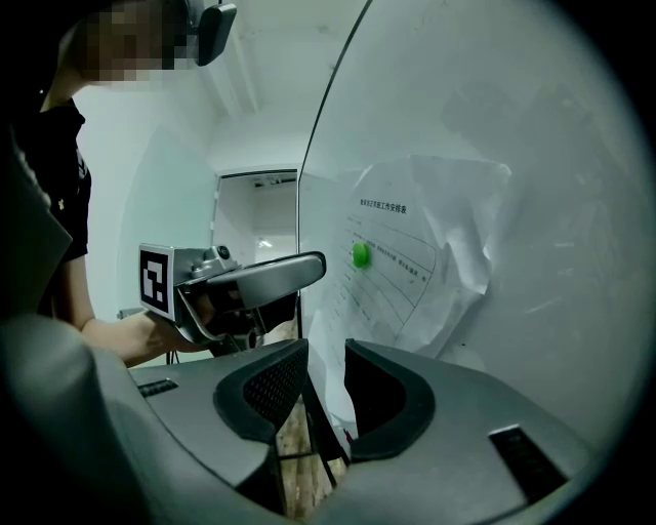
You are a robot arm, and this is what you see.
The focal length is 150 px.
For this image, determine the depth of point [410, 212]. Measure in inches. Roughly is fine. Around 4 in.
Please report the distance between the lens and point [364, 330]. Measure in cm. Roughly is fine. 15 cm or so.
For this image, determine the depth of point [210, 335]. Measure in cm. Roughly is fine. I'd estimate 11 cm.
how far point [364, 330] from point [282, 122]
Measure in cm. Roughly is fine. About 227 cm apart.
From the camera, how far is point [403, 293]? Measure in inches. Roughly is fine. Estimated at 4 in.
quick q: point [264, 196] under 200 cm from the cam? Nope
